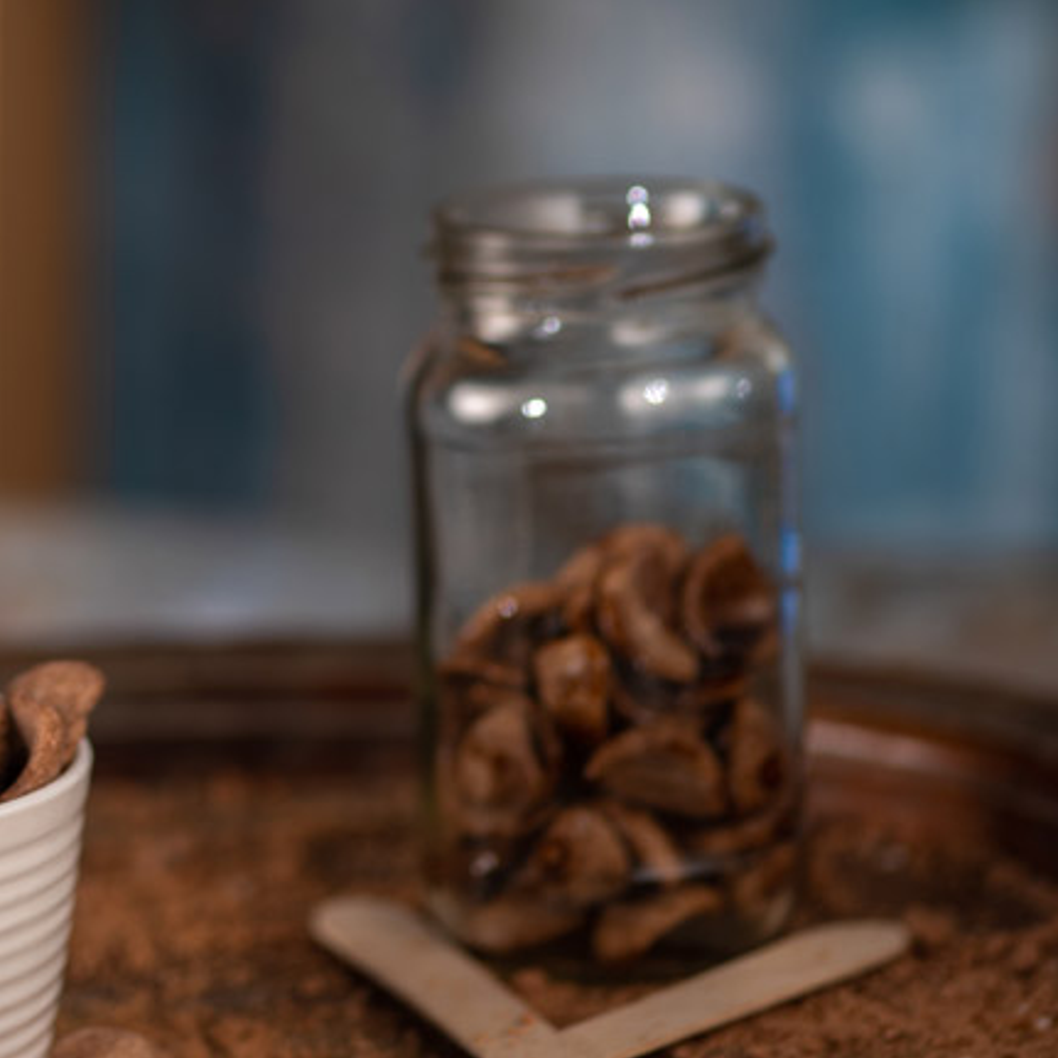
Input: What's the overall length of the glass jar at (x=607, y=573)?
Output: 0.108m.
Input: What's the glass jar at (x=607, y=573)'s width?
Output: 0.052m.
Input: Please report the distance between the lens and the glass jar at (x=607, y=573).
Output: 0.657m.
